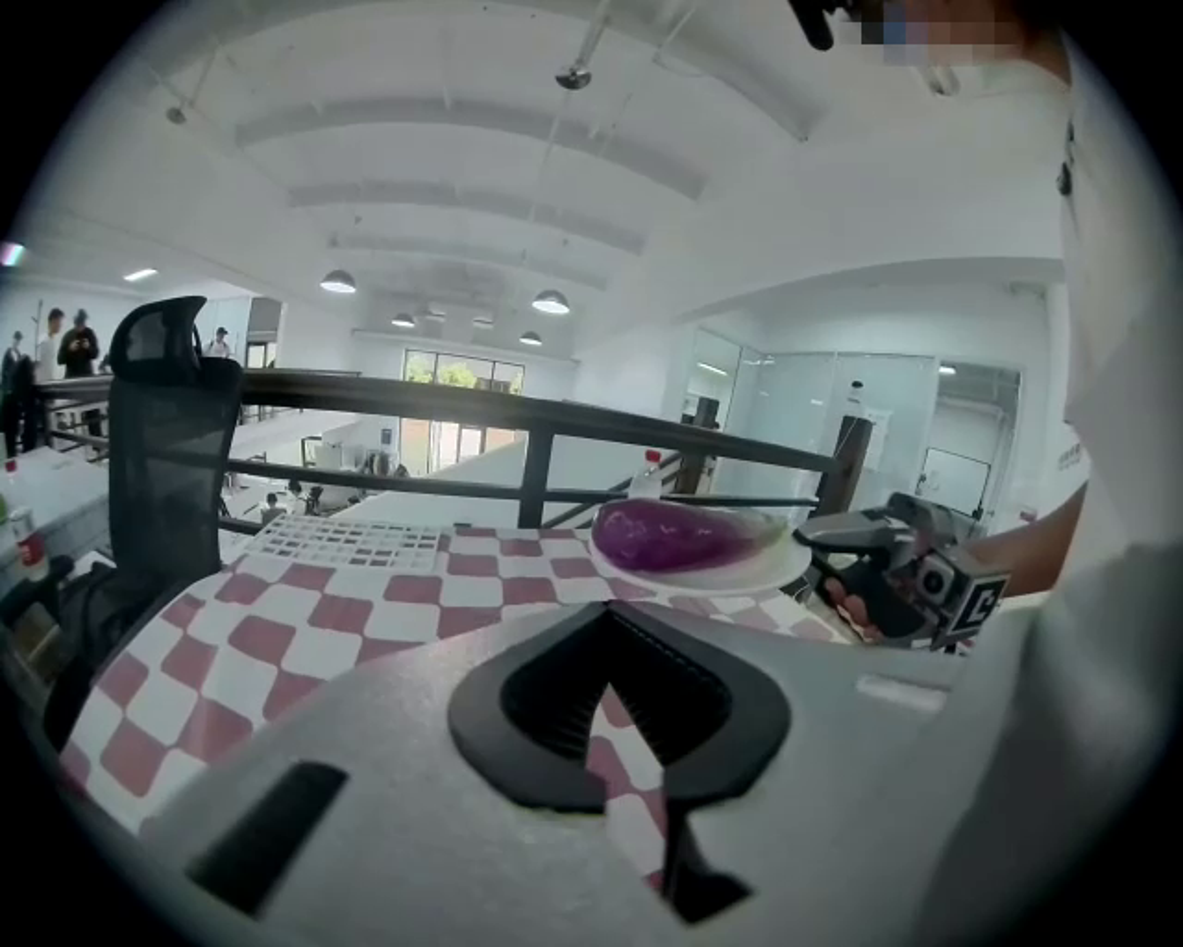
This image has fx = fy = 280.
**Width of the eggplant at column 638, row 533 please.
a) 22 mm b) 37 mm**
b

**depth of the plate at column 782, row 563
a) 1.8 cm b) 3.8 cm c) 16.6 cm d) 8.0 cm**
c

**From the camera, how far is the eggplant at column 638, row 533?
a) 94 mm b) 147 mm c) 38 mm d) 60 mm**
b

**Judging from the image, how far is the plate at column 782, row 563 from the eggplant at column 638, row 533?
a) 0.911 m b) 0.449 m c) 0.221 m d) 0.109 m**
d

